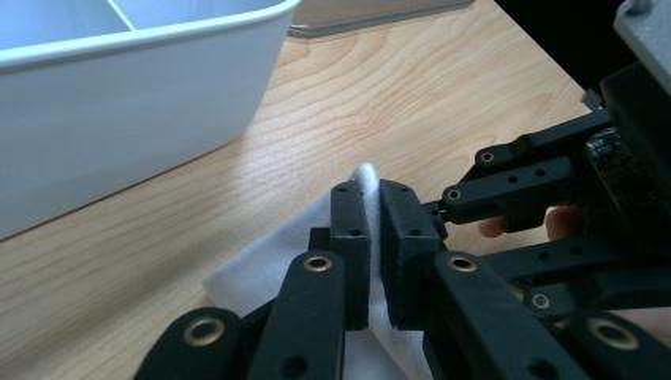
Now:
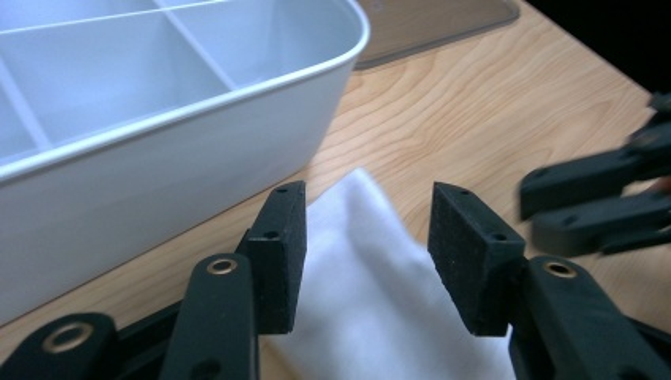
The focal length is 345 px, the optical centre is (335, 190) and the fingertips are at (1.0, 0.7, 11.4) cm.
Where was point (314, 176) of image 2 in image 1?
[248, 149]
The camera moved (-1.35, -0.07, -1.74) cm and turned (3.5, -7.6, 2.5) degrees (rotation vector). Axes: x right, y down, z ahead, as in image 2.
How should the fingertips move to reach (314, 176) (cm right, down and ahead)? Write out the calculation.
In image 1: (248, 149)
Lens distortion: small
With the camera's turn undone = (248, 149) rotated by (-3.5, 7.6, -2.5) degrees = (294, 174)
Disparity in x = 294 - 314 = -20 px
Pixels from centre = 294 - 335 = -41 px
Depth = (focal length × move right - pixels from centre × move ahead) / disparity = (345 × (-1.35) - (-41) × (-1.74)) / (-20) = (-465.75 - 71.34) / (-20) = -537.09 / (-20) = 26.9 cm
Right of the camera = (x - centre x) × depth / focal length = (314 - 335) × 26.9 / 345 = -1.6 cm
Down from the camera = (y - centre y) × depth / focal length = (176 - 190) × 26.9 / 345 = -1.1 cm
From the fingertips = (right, down, depth) - fingertips = (-1.6, -1.1, 26.9) - (1.0, 0.7, 11.4) = (-2.6, -1.8, 15.5) cm
Would the fingertips close on that exact spot? no
